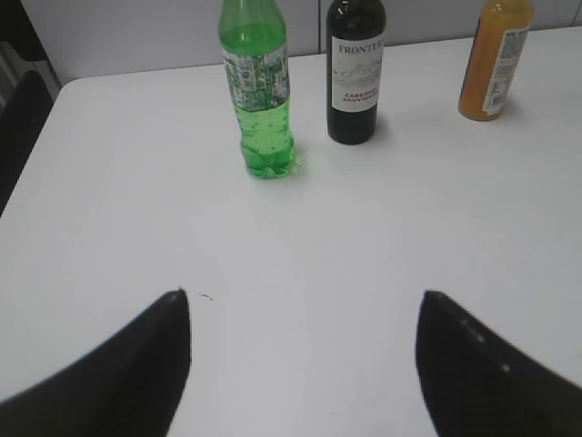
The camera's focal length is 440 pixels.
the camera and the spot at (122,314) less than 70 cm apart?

Yes

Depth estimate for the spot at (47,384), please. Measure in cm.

7.5

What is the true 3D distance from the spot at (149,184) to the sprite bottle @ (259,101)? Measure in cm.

17.3

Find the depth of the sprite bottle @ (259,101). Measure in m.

0.430

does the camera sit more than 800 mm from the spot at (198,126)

No

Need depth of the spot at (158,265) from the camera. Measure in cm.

43.3

